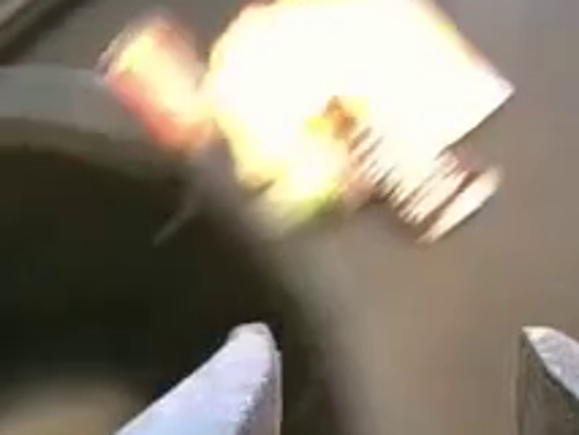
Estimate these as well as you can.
farther one between the surface at (265, 417) and the surface at (259, 74):
The surface at (259, 74)
farther one between the surface at (175, 188) and the surface at (346, 12):
The surface at (346, 12)
farther one between the surface at (281, 77) and the surface at (66, 265):
The surface at (281, 77)
range to the surface at (80, 42):
40.9 centimeters
